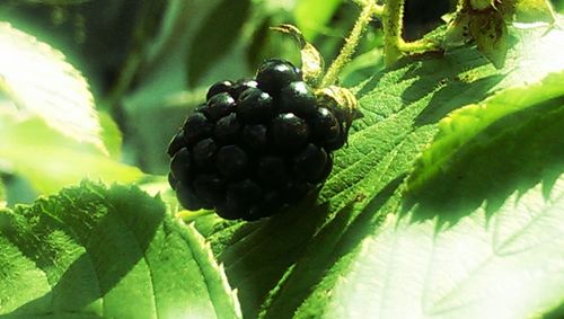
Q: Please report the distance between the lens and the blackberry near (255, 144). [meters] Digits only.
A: 0.21
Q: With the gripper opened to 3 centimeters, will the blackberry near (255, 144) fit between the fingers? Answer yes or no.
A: yes
